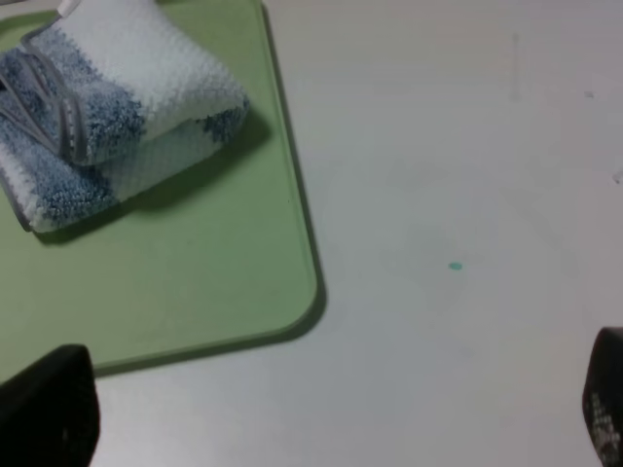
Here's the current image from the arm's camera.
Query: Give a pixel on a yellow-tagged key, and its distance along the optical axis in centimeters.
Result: I can't see the yellow-tagged key here.
